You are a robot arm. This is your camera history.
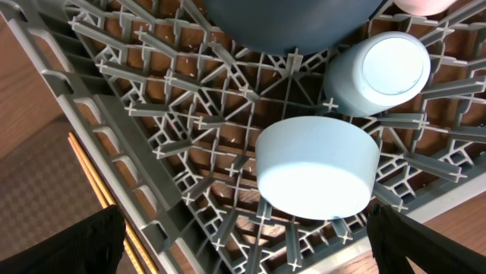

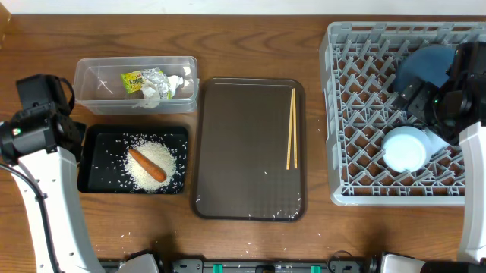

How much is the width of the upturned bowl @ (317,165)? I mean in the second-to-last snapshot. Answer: About 4.0 inches
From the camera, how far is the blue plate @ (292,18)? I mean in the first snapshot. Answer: About 7.9 inches
